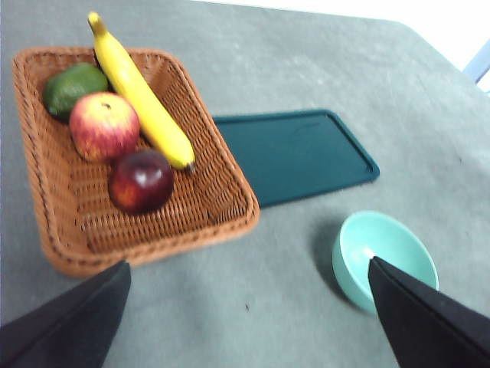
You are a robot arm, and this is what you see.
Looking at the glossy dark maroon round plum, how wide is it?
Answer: 6.2 centimetres
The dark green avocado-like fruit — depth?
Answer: 38.3 centimetres
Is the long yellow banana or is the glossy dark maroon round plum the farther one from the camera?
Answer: The long yellow banana
